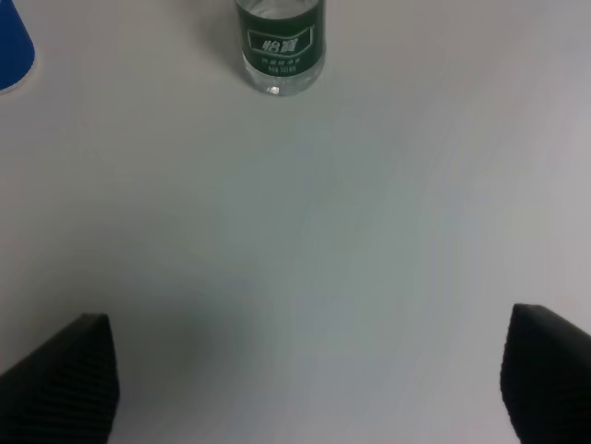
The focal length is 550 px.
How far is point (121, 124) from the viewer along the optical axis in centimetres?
39.9

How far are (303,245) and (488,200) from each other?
12.3 centimetres

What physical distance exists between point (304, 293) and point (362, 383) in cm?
6.2

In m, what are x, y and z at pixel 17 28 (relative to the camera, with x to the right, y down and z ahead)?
(-0.195, -0.139, 0.396)

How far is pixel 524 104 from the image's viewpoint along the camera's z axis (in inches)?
15.41

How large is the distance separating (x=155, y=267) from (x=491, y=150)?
0.234 m

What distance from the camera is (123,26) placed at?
43.9 centimetres

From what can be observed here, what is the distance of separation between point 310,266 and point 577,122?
0.210 metres

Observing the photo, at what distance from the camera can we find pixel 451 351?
320 mm

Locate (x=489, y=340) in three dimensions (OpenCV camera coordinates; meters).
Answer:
(0.113, 0.066, 0.322)

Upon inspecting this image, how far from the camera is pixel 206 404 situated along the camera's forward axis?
312mm

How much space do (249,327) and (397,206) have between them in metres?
0.122

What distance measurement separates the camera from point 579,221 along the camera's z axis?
351 millimetres

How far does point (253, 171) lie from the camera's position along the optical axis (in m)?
0.377

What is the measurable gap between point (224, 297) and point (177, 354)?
4.3cm

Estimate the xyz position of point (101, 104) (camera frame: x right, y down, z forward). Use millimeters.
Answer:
(-140, -88, 407)

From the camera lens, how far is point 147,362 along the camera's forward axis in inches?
12.75

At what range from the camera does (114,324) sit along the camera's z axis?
33.5 cm
